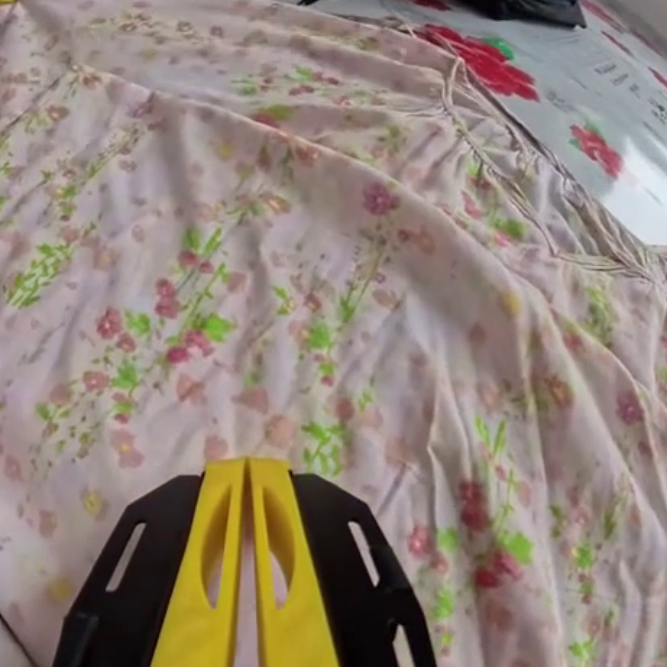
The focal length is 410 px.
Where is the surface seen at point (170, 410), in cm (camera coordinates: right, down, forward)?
(-10.2, 4.5, 23.9)

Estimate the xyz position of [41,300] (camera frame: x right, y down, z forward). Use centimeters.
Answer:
(-20.9, -3.9, 25.5)

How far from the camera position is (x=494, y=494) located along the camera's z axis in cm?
24.9

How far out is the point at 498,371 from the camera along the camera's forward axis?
0.296m

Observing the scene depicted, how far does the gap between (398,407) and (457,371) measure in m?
0.055

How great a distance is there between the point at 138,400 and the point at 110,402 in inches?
0.72

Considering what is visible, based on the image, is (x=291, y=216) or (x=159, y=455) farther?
(x=291, y=216)

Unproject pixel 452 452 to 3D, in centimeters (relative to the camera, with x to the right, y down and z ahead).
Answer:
(8.1, 7.3, 26.1)

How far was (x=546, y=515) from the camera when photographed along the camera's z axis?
262 millimetres

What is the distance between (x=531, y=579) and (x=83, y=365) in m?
0.333

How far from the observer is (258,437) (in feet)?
0.808

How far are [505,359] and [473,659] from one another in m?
0.207

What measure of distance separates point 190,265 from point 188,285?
1.8 cm

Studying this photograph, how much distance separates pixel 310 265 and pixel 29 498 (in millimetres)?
254

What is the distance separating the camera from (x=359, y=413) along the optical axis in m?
0.268

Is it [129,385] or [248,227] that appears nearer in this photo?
[129,385]

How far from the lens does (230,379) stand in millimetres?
260

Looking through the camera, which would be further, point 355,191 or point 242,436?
point 355,191

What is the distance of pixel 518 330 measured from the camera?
29.8 cm

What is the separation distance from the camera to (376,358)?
0.941 ft

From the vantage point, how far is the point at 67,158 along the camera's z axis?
32.6 cm
